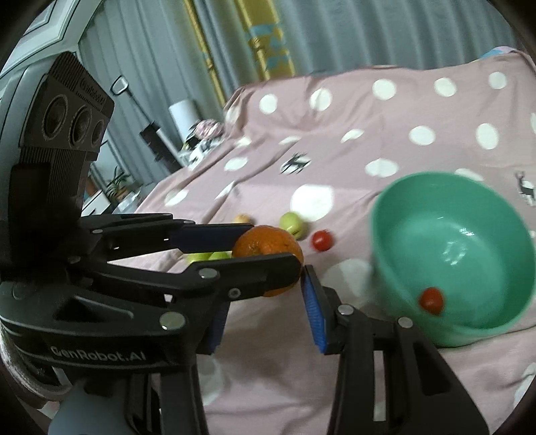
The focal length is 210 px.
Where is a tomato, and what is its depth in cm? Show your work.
Location: (322, 239)
Endpoints: (311, 243), (333, 238)
Span in pixels = √((333 - 311)² + (243 - 238)²) = 23 px
Real span ≈ 2.8 cm
Distance from the camera = focal length × real span / span in pixels = 210 × 2.8 / 23 = 25.6 cm
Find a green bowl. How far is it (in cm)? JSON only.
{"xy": [444, 231], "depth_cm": 19.8}
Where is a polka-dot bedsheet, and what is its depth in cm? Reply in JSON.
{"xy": [315, 147], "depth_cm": 51.5}
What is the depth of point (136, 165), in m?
1.943
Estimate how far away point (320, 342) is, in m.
0.068
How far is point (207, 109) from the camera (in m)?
1.204
